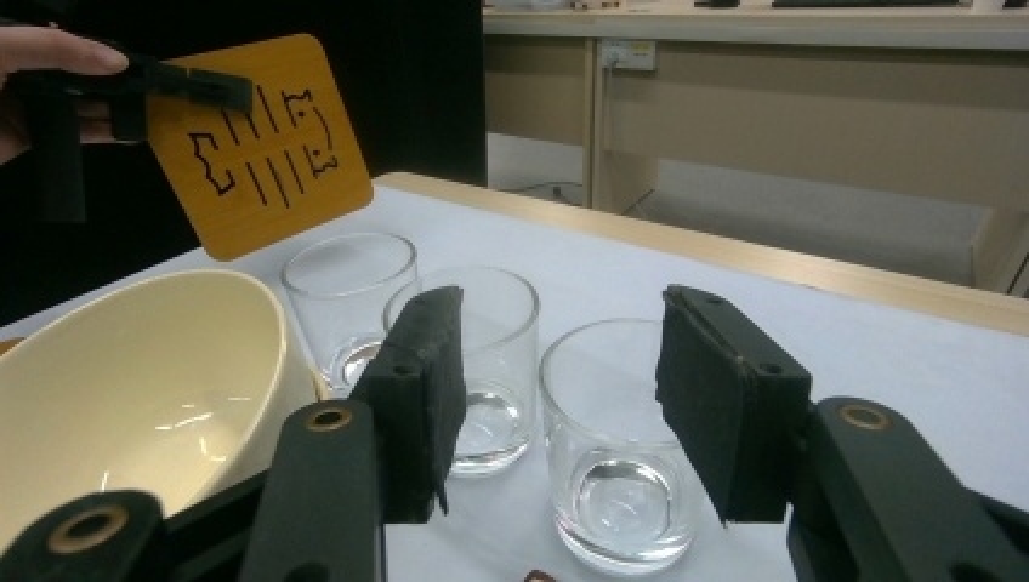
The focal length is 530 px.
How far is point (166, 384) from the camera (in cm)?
21.2
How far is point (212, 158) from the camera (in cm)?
38.1
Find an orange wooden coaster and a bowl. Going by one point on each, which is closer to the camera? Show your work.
Orange wooden coaster: pixel (265, 170), depth ~ 40.5 cm
Bowl: pixel (156, 386), depth ~ 21.0 cm
Comparison: 21.0 < 40.5
Closer: bowl
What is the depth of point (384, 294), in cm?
27.2
